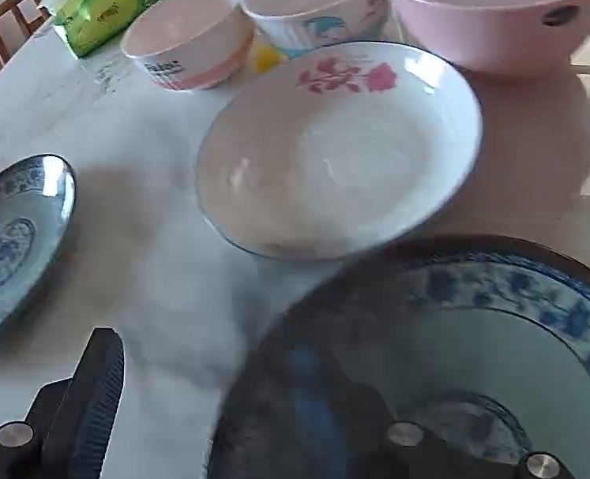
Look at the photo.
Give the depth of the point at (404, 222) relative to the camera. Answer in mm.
230 mm
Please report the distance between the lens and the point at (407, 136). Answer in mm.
280 mm
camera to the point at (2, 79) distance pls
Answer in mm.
626 mm
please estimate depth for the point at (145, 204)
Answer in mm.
324 mm
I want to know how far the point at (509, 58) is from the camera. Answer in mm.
228 mm
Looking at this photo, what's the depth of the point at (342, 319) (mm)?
215 mm
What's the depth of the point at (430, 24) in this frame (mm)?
233 mm
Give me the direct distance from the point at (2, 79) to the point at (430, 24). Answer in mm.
668 mm
